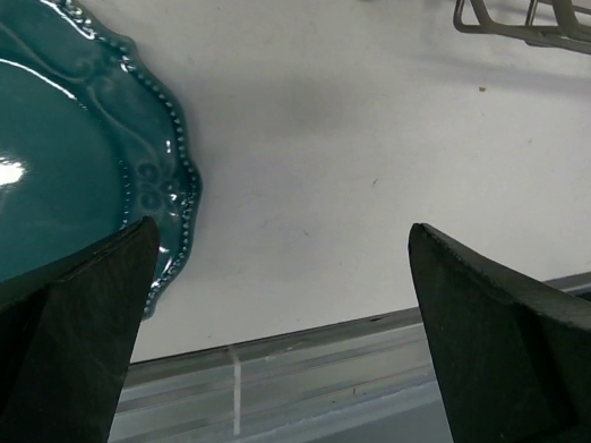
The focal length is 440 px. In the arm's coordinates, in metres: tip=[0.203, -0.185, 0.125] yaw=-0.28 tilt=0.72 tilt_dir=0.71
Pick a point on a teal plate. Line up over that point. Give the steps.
Teal plate: pixel (63, 139)
Spot straight below the gripper: (200, 152)
Gap right in the image ≈ -0.069 m
Gap up in the image ≈ 0.015 m
Image right, in the arm's axes = (cos(yaw), sin(yaw)) = (cos(-0.28), sin(-0.28)) = (0.961, -0.276)
Image up, in the arm's axes = (-sin(yaw), cos(yaw)) = (0.276, 0.961)
Move = gap right × image right + gap up × image up = -0.069 × (0.961, -0.276) + 0.015 × (0.276, 0.961) = (-0.062, 0.033) m
Target = tip + move = (0.203, -0.185) + (-0.062, 0.033) = (0.141, -0.152) m
Length of the move = √((-0.062)² + 0.033²) = 0.070 m
Lined up to begin with (within 0.02 m)? 0.070 ≥ 0.02, so no
